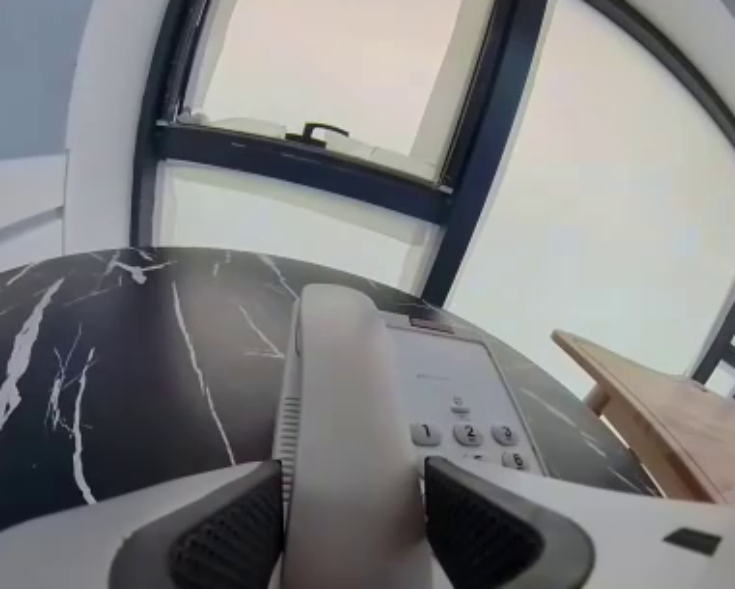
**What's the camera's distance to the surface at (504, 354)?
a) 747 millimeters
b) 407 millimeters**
b

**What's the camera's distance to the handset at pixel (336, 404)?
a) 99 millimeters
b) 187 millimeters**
a

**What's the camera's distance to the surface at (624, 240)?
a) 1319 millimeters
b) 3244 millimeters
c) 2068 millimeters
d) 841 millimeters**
d

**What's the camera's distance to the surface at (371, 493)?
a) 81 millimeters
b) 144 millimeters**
a

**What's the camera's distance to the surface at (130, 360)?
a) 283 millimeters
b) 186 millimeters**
b

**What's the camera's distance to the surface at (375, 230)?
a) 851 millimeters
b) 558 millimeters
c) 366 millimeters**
a

